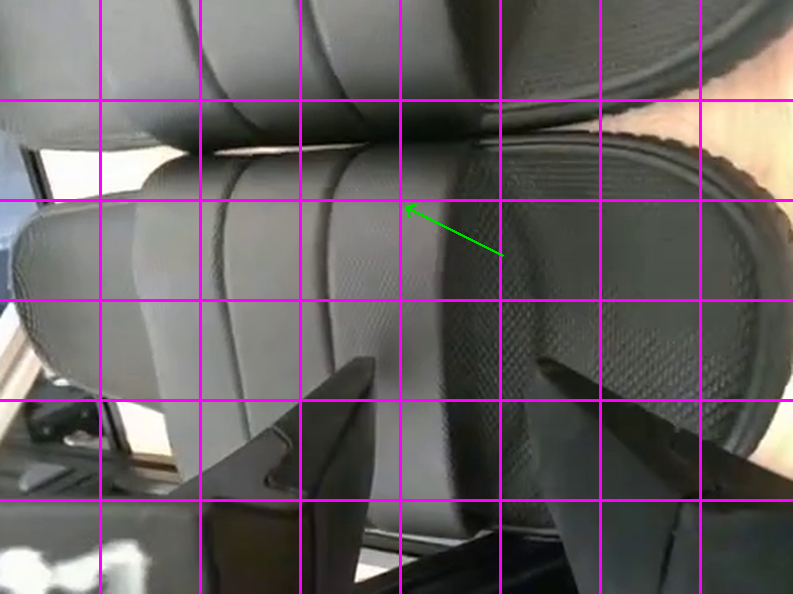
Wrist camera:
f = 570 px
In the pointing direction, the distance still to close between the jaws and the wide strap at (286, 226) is 0.026 m.
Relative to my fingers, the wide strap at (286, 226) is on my left.
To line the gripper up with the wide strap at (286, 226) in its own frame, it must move 0.023 m up.
